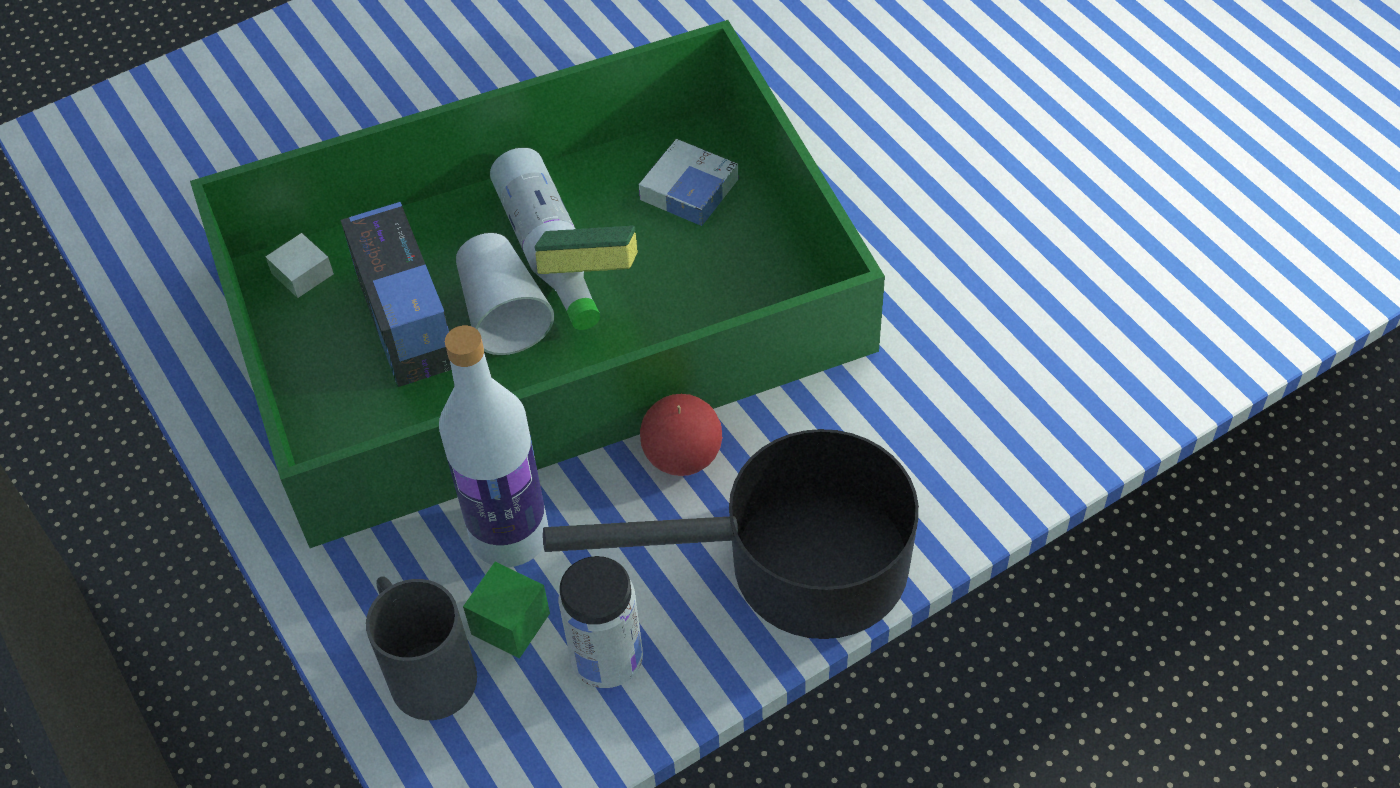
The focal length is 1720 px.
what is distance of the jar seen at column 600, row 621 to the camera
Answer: Its depth is about 1.45 meters.
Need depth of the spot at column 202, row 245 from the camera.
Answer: 1.88 meters, roughly.
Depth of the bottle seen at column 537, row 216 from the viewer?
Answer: Its depth is about 1.80 meters.
